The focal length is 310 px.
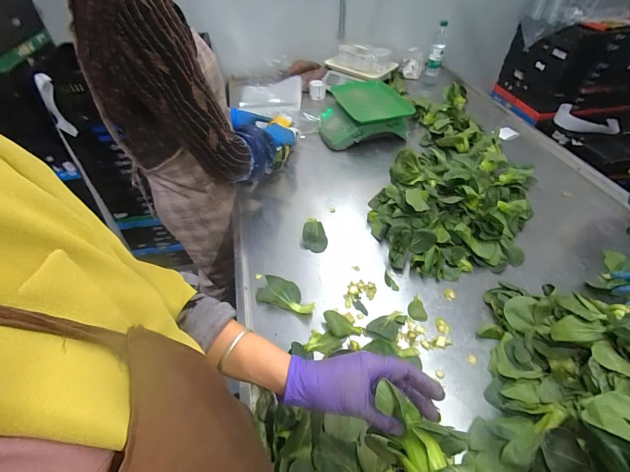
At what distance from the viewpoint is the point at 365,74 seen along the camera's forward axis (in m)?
1.287

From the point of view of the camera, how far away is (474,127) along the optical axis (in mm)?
1075

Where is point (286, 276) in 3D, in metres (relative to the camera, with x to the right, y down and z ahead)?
(-0.065, 0.091, 0.705)

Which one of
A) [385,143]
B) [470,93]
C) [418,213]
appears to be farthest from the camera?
[470,93]

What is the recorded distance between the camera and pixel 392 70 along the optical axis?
1311 mm

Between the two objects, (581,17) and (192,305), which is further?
(581,17)

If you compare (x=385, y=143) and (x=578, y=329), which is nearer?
(x=578, y=329)

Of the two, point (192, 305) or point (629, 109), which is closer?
point (192, 305)

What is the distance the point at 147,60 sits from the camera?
492 mm

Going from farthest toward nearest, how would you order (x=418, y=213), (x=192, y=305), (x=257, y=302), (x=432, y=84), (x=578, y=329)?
(x=432, y=84) → (x=418, y=213) → (x=257, y=302) → (x=578, y=329) → (x=192, y=305)

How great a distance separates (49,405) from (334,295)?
557mm

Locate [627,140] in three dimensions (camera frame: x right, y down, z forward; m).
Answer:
(1.371, -0.421, 1.369)

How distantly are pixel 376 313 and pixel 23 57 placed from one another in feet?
4.573

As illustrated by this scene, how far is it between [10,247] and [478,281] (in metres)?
0.763

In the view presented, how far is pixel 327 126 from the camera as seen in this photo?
1.099 m

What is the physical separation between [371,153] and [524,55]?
3.696ft

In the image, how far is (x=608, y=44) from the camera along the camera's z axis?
1.353 meters

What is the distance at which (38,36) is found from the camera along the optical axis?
43.45 inches

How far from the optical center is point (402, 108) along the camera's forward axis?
1026mm

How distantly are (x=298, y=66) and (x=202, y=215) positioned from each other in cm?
90.8

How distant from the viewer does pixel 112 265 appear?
0.740ft

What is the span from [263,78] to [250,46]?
0.135 m

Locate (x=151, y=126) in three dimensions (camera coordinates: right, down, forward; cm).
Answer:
(-31.3, -20.9, 59.7)
